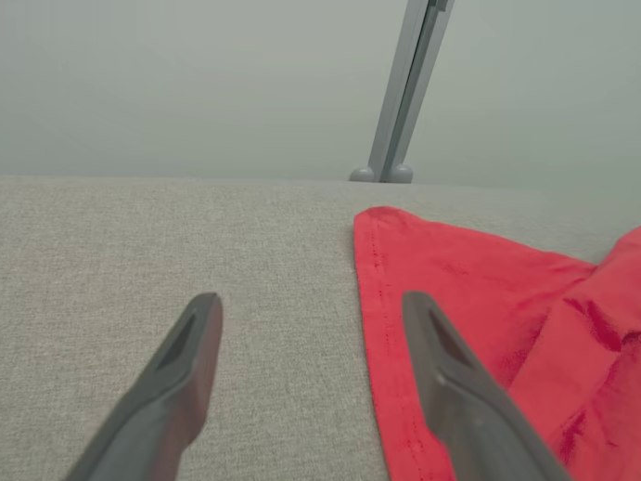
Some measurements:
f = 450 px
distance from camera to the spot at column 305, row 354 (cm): 22.3
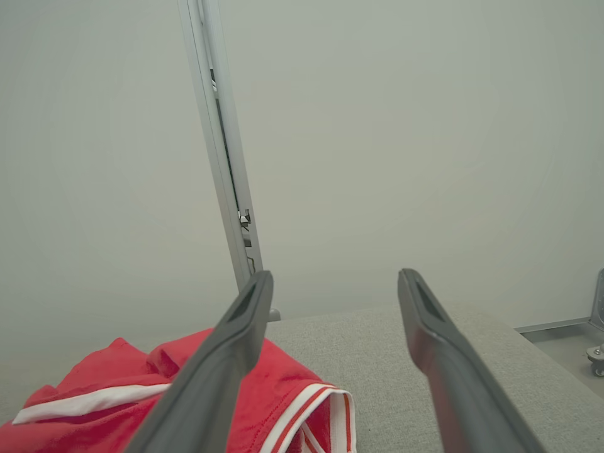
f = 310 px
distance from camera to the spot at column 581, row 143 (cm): 71.1
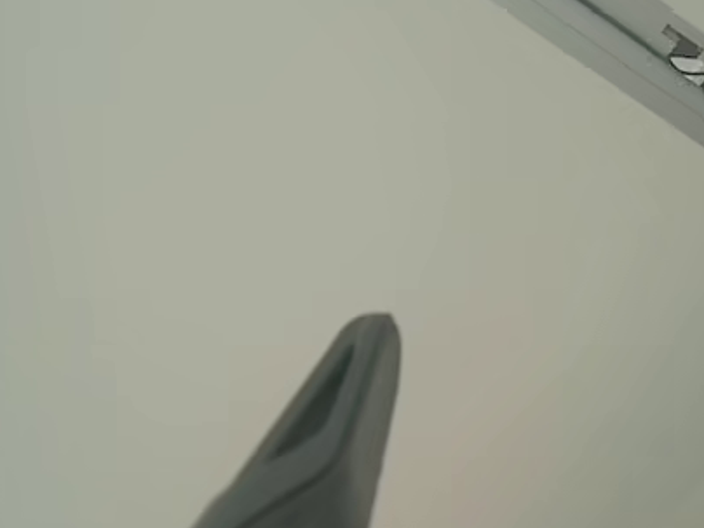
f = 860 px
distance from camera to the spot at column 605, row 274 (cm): 71.6
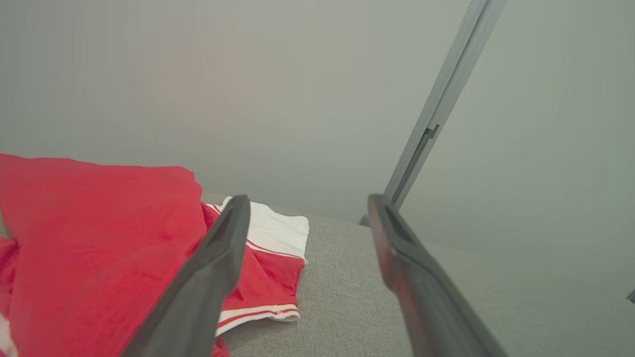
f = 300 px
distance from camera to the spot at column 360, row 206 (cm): 76.0
